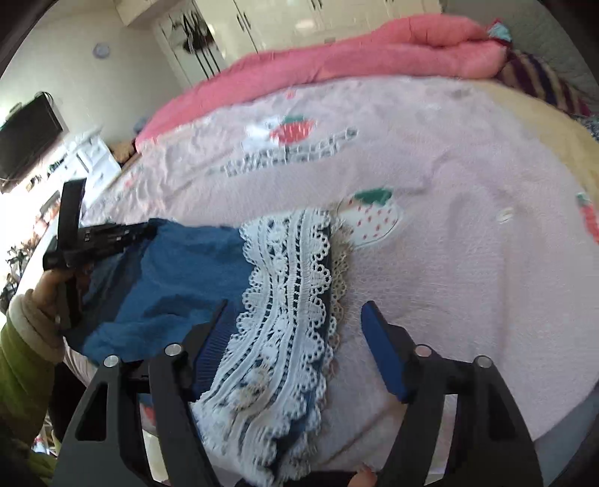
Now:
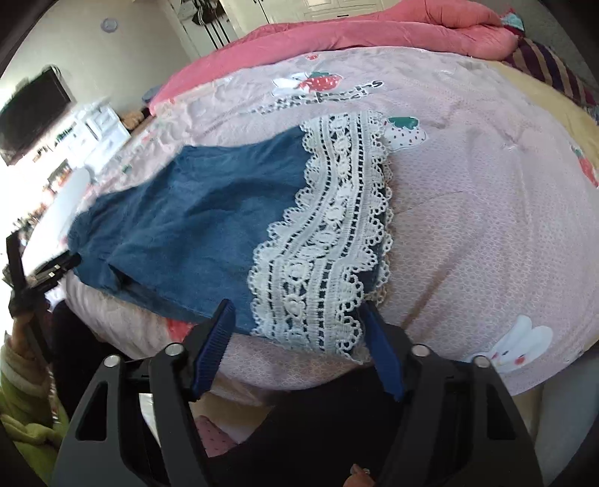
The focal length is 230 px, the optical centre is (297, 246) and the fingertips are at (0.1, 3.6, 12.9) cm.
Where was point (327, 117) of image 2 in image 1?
[267, 222]
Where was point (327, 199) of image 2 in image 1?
[266, 328]
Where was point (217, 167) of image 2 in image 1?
[174, 256]
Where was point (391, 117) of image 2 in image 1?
[359, 190]
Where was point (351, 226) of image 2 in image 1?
[283, 369]
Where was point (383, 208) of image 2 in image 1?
[318, 353]
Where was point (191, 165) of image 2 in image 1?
[154, 243]
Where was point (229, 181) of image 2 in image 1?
[181, 281]
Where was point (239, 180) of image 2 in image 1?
[189, 283]
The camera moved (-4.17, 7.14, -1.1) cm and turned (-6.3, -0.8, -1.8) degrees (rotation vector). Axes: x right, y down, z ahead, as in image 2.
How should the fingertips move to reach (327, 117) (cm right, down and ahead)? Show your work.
Match in image 1: (267, 222)
Lens distortion: too large to triangulate
Estimated depth ≈ 17.6 cm
Right of the camera ≈ 2.6 cm
Down from the camera ≈ -11.2 cm
From the fingertips = (right, down, depth) - fingertips = (2.6, -11.2, 17.6) - (0.1, 3.6, 12.9) = (2.5, -14.8, 4.7) cm
If I closed now, would that point be between the fingertips? no
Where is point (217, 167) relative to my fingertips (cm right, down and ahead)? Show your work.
Match in image 1: (174, 256)
Lens distortion: too large to triangulate
Estimated depth ≈ 24.2 cm
Right of the camera ≈ -9.2 cm
Down from the camera ≈ -9.1 cm
From the fingertips = (right, down, depth) - fingertips = (-9.2, -9.1, 24.2) - (0.1, 3.6, 12.9) = (-9.3, -12.7, 11.3) cm
If I closed now, would that point be between the fingertips? no
